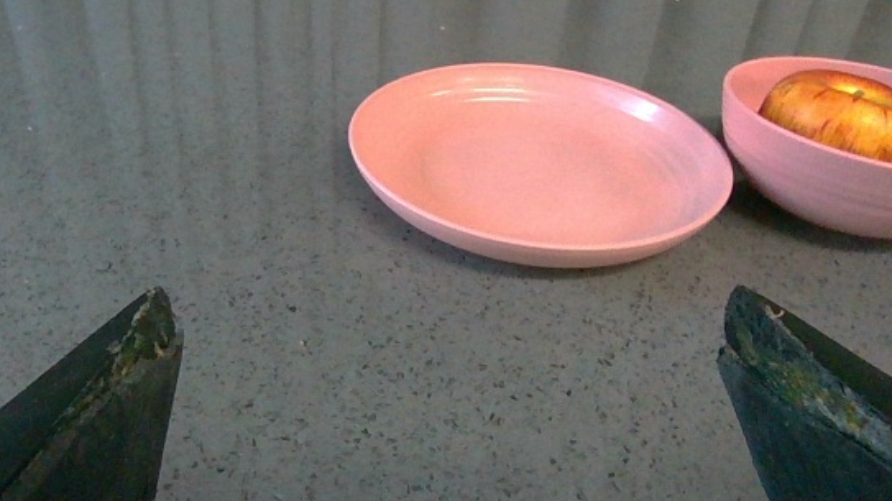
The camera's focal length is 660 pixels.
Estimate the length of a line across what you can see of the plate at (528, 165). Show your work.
Actual size ≈ 18.3 cm
Edges: (349, 142), (730, 189)
Size in the image = √((730 - 349)² + (189 - 142)²) = 384 px
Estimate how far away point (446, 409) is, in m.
0.228
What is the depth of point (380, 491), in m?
0.201
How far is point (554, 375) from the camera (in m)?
0.243
